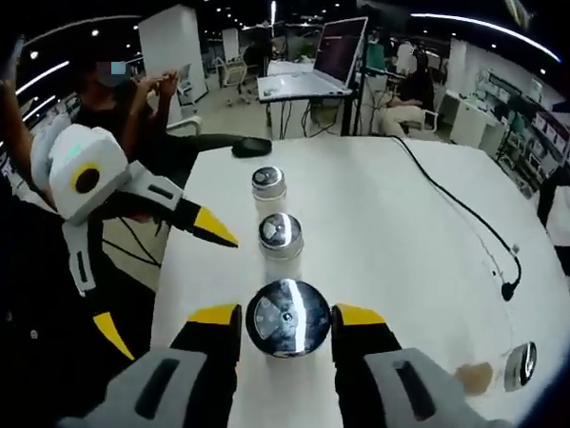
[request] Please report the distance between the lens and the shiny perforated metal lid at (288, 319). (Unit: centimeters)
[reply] I'd estimate 11.3 cm.
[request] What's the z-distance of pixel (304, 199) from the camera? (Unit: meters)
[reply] That's 0.362 m.
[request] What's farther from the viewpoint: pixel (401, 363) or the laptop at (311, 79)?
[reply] It's the laptop at (311, 79).
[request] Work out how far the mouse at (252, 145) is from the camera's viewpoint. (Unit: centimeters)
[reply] Looks like 46.5 cm.
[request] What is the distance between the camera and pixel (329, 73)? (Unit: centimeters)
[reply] 54.7 cm from the camera.
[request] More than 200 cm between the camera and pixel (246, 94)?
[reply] Yes
